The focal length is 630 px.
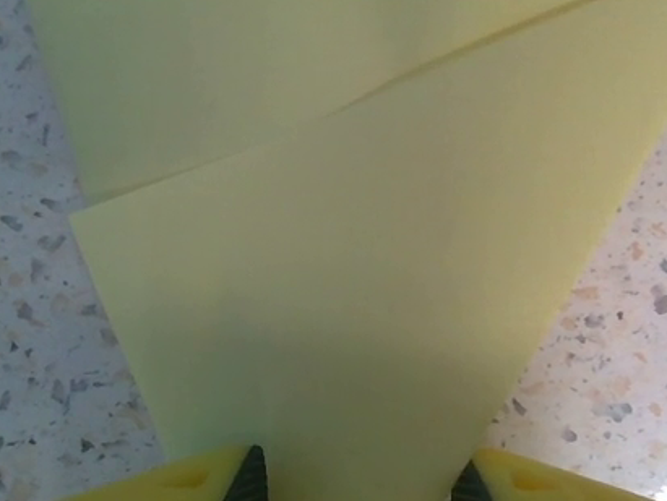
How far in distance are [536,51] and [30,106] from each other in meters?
0.08

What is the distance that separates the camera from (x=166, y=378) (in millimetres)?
103

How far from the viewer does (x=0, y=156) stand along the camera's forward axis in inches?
4.15

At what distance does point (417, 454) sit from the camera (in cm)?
10.0

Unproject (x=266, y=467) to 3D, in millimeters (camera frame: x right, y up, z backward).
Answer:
(-11, -35, -101)

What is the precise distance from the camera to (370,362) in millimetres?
100

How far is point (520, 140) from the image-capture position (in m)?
0.10

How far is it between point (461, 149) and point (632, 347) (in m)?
0.04

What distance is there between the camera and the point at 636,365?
99mm

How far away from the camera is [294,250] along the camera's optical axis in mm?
102

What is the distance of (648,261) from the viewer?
3.91 inches

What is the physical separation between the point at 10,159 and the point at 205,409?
0.05 metres

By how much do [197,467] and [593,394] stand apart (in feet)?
0.20

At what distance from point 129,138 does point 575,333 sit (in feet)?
0.26

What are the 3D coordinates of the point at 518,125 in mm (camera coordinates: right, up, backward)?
(30, 20, -100)

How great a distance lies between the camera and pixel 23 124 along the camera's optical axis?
10.5 cm

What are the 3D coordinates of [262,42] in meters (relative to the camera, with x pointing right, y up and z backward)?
(-0.012, 0.034, -0.103)
